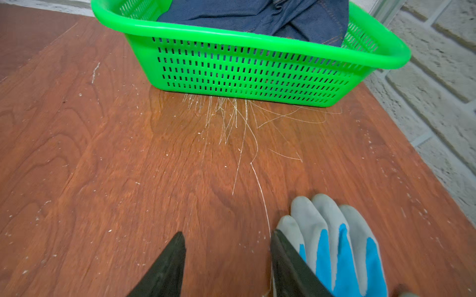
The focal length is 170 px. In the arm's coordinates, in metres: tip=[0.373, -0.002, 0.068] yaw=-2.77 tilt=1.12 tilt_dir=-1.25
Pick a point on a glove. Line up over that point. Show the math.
Glove: pixel (334, 232)
Spot straight below the gripper: (225, 255)
Offset right in the image ≈ 0.091 m
Offset up in the image ≈ 0.016 m
Image right, in the arm's axes = (cos(yaw), sin(yaw)) = (cos(-2.77), sin(-2.77)) = (-0.932, -0.363)
Image up, in the arm's axes = (-sin(yaw), cos(yaw)) = (0.363, -0.932)
Move = offset right · image right + offset up · image up = 0.091 · (-0.932, -0.363) + 0.016 · (0.363, -0.932) = (-0.079, -0.048) m
New position = tip + move = (0.373, -0.002) + (-0.079, -0.048) = (0.294, -0.050) m
Length of the move = √((-0.079)² + (-0.048)²) = 0.092 m
Lined up already (within 0.02 m)? 0.092 ≥ 0.02, so no
